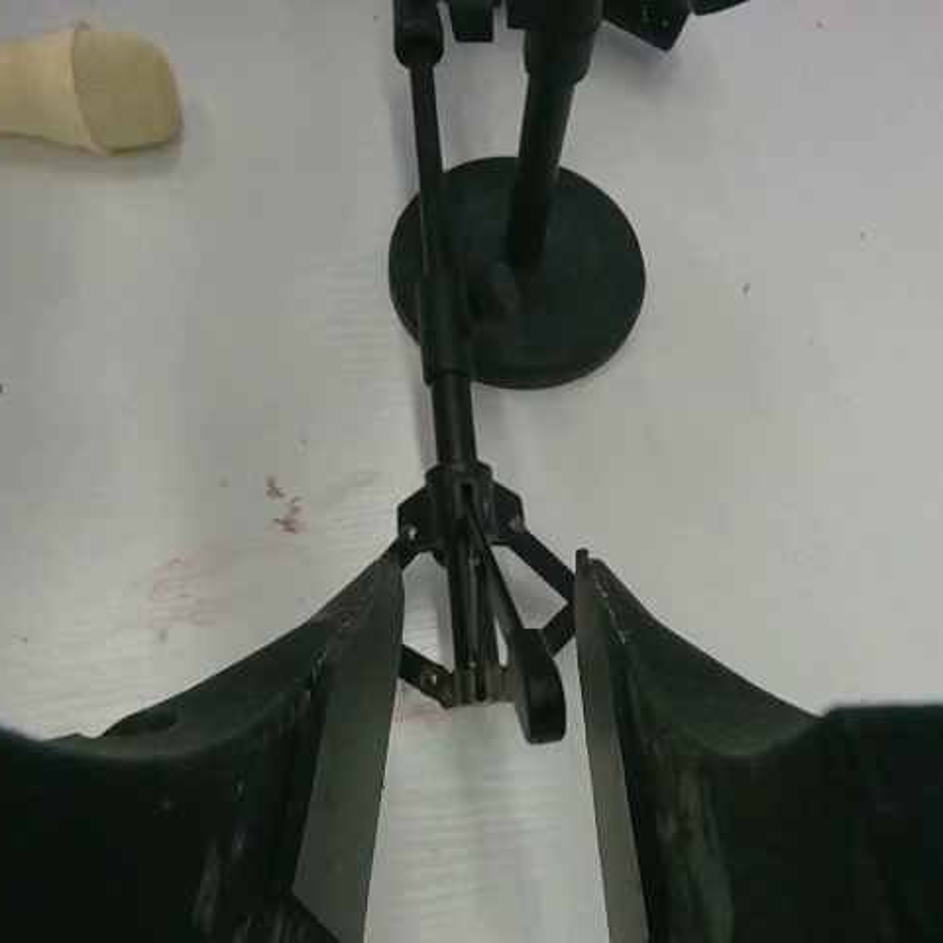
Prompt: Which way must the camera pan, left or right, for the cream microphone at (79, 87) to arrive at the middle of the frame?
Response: Left.

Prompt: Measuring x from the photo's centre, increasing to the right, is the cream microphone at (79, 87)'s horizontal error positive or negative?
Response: Negative.

